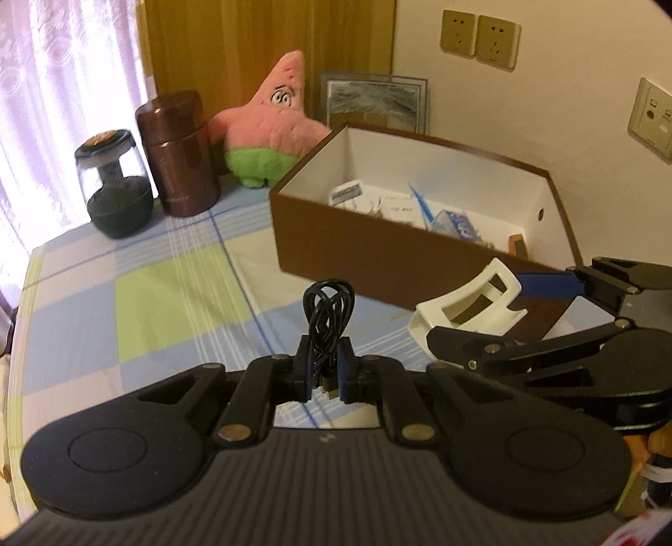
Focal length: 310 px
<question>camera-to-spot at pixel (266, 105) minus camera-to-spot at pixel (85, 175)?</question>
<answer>10.0 centimeters</answer>
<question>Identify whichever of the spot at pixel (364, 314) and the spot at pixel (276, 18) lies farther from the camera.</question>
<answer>The spot at pixel (276, 18)</answer>
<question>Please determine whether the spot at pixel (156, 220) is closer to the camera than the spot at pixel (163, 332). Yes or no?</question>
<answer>No</answer>
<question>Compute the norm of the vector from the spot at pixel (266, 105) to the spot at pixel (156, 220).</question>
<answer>26.6 centimeters</answer>
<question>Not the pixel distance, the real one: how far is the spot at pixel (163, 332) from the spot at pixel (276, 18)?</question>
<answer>53.8 centimeters</answer>
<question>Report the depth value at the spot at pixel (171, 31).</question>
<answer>35.3 centimeters</answer>
